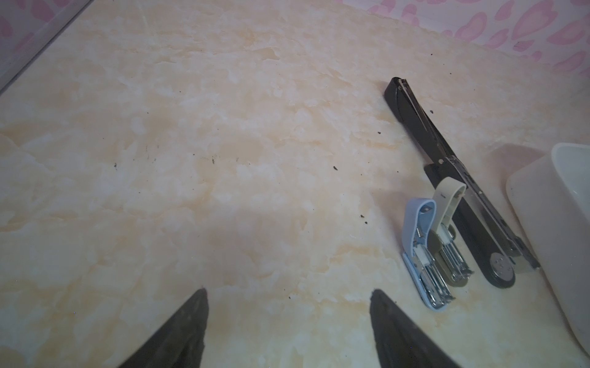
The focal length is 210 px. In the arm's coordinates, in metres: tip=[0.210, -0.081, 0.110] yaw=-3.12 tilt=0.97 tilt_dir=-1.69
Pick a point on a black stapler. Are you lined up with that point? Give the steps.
Black stapler: at (472, 229)
Going straight down, the gripper lands at: (261, 302)
Gap right in the image: about 0.249 m
Gap up in the image: about 0.070 m
Image right, in the arm's axes = (cos(yaw), sin(yaw)) = (cos(-3.12), sin(-3.12)) = (-1.000, -0.022)
Image up, in the arm's axes = (-sin(yaw), cos(yaw)) = (0.022, -1.000)
Move = gap right * image right + gap up * image up = 0.249 * (-1.000, -0.022) + 0.070 * (0.022, -1.000) = (-0.247, -0.075) m
Target = tip + move = (0.210, -0.081) + (-0.247, -0.075) = (-0.037, -0.156) m
Length of the move = sqrt((-0.247)^2 + (-0.075)^2) = 0.258 m
Lined up (within 0.02 m)? 0.258 >= 0.02, so no
